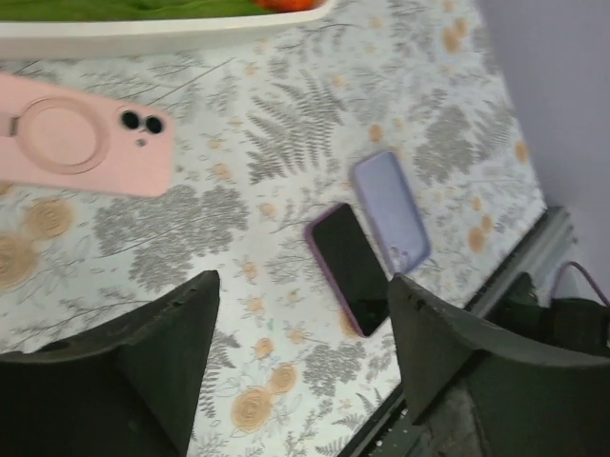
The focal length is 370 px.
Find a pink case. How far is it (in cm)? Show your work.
Pixel: (64, 137)
Edge pixels: (79, 188), (89, 94)
Size in the image = sqrt((89 - 79)**2 + (188 - 94)**2) = 95 px
Real size ~ 7.4 cm
Depth = focal length * real size / size in the image = 370 * 7.4 / 95 = 28.8 cm
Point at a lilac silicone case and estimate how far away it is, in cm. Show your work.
Pixel: (384, 192)
Edge pixels: (369, 157), (415, 267)
Size in the image = sqrt((415 - 369)**2 + (267 - 157)**2) = 119 px
Real size ~ 15.3 cm
Depth = focal length * real size / size in the image = 370 * 15.3 / 119 = 47.6 cm
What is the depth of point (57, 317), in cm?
27.1
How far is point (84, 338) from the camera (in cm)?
7.9
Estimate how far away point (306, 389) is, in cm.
38.4
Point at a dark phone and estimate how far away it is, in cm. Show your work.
Pixel: (346, 257)
Edge pixels: (324, 214), (380, 323)
Size in the image = sqrt((380 - 324)**2 + (323 - 214)**2) = 123 px
Real size ~ 14.5 cm
Depth = focal length * real size / size in the image = 370 * 14.5 / 123 = 43.6 cm
